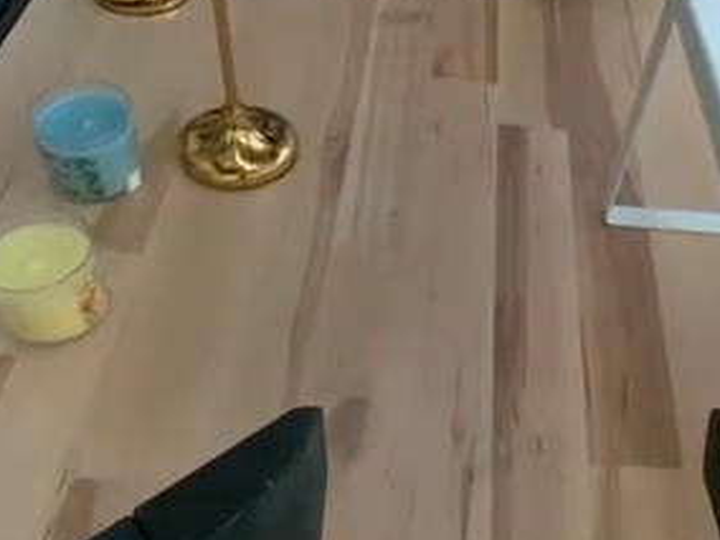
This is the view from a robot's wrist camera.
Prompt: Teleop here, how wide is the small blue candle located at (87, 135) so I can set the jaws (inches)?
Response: That'd be about 1.8 in.

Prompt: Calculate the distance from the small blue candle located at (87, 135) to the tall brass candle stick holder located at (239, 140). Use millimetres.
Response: Close to 79 mm.

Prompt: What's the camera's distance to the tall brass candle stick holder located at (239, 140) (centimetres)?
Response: Approximately 45.9 cm.

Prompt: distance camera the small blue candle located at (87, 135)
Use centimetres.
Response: 42.3 cm.

